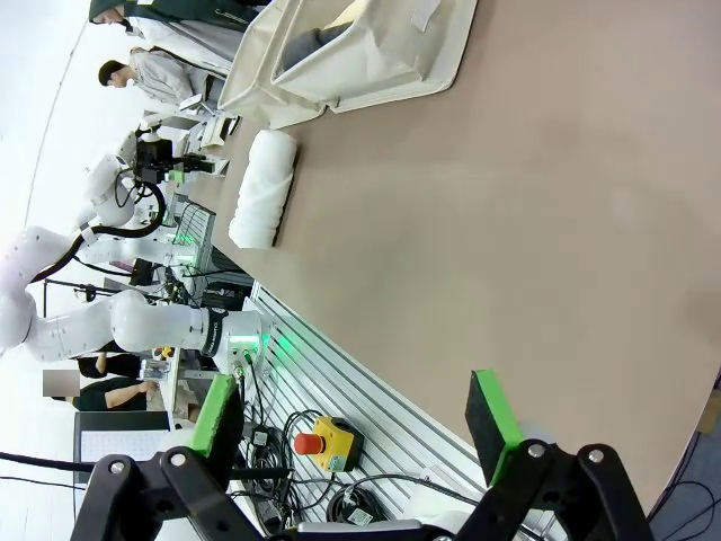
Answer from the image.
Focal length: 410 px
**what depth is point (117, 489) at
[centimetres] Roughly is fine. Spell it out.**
eight centimetres

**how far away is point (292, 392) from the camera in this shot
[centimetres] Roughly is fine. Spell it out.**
eighty-nine centimetres

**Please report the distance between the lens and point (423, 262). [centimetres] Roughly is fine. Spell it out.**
forty centimetres

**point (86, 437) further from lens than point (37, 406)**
no

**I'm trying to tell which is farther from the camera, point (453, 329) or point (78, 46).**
point (78, 46)

